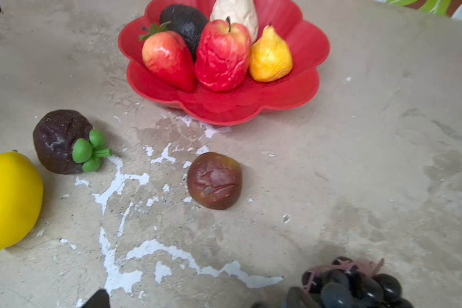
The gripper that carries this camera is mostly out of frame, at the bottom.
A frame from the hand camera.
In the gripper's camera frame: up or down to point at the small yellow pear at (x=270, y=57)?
up
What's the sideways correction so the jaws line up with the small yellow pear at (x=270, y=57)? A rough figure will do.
right: 92 millimeters
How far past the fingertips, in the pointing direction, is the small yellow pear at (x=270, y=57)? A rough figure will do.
246 millimeters
